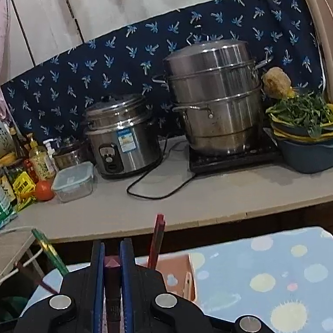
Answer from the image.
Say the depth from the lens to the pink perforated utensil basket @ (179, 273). 14 in
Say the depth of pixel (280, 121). 26 in
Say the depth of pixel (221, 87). 28 in
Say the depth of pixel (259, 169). 30 in
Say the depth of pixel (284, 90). 32 in
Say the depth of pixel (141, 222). 26 in
